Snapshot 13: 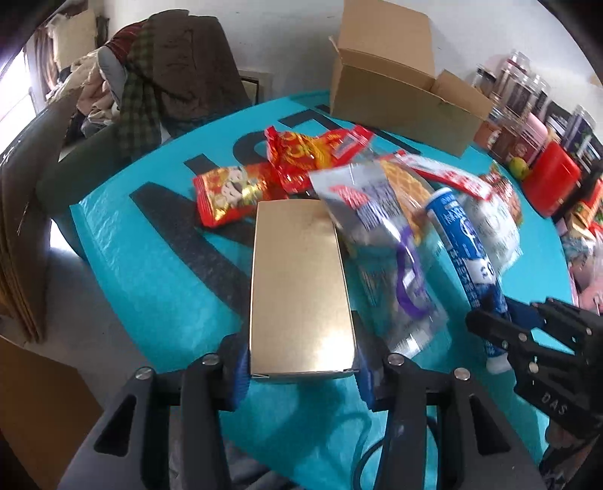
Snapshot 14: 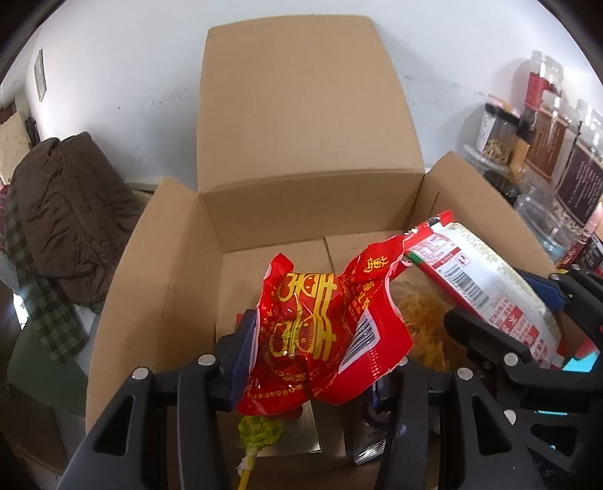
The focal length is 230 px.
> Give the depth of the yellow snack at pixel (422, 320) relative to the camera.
About 12.9 cm.
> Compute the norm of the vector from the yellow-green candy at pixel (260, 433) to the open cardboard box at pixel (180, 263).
About 12.1 cm.
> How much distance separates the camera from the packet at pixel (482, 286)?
About 9.3 cm.
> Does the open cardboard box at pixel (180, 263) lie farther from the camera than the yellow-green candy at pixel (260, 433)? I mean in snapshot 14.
Yes.
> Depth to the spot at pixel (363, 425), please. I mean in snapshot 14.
About 11.6 cm.
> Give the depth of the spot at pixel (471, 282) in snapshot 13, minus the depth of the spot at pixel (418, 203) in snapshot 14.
-10.6 cm.
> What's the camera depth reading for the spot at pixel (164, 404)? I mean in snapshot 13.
About 6.0 cm.
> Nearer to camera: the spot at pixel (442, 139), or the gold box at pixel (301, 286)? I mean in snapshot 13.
The gold box at pixel (301, 286).
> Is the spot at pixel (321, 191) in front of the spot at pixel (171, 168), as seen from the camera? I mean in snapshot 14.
Yes.
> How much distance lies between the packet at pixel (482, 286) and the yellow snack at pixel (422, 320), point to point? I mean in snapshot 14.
About 4.8 cm.
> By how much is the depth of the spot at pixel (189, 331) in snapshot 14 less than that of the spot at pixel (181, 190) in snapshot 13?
2.7 cm.
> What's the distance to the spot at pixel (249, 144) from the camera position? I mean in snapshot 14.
About 19.3 cm.
